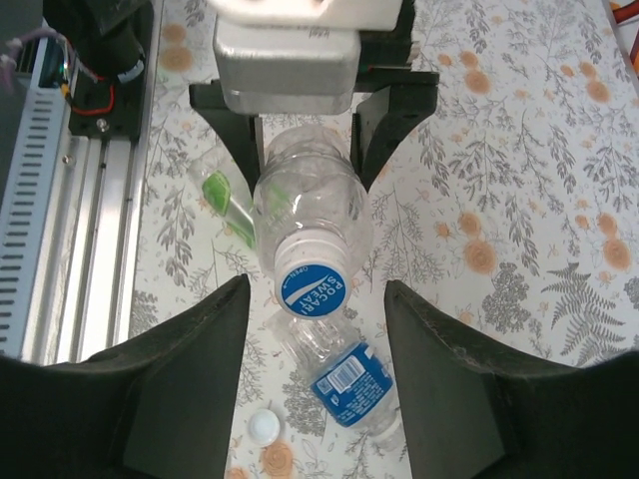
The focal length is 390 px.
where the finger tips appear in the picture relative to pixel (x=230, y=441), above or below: above
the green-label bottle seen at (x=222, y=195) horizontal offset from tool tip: left: 93 millimeters
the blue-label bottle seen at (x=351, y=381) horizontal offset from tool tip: right: 27 millimeters
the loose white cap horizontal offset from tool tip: left: 52 millimeters
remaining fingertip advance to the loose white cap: 19 millimeters
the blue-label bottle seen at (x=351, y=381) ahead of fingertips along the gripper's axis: 39 millimeters
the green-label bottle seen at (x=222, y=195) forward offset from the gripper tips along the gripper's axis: 188 millimeters
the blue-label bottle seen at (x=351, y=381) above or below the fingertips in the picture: below
